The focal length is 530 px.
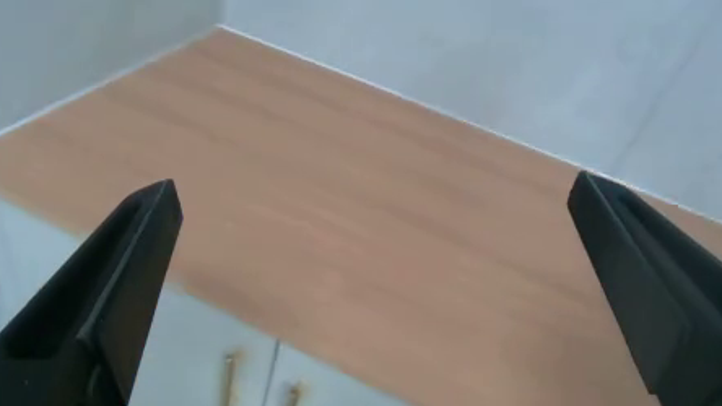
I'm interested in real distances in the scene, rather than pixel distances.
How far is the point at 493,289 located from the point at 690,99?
48.6 cm

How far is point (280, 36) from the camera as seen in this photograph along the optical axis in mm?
1049

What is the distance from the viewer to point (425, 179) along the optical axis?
81.9 cm

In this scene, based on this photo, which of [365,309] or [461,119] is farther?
[461,119]

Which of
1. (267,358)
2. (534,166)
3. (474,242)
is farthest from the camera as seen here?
(534,166)

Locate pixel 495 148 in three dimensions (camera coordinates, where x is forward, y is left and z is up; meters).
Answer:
(0.959, -0.241, 0.097)

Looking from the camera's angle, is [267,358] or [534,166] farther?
[534,166]

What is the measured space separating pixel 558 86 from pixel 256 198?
56.1cm

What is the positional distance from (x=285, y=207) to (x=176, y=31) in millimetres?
464

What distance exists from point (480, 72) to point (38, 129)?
0.706m

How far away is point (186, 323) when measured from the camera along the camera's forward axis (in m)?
0.599

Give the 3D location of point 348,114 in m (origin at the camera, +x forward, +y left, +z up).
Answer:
(0.912, 0.020, 0.152)

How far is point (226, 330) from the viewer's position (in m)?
0.572

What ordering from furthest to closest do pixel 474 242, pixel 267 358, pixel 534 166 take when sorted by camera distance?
pixel 534 166, pixel 474 242, pixel 267 358

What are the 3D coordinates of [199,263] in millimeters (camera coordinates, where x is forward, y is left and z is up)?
(574, 178, -67)

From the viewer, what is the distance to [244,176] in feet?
2.330

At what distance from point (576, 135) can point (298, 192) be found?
53.2cm

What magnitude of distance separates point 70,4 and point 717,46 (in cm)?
93.2

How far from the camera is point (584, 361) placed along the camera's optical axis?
2.013 feet

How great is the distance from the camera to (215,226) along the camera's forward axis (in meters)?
0.624

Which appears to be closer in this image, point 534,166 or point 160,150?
point 160,150

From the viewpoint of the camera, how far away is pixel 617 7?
2.688ft

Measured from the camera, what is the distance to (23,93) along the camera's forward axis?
27.28 inches
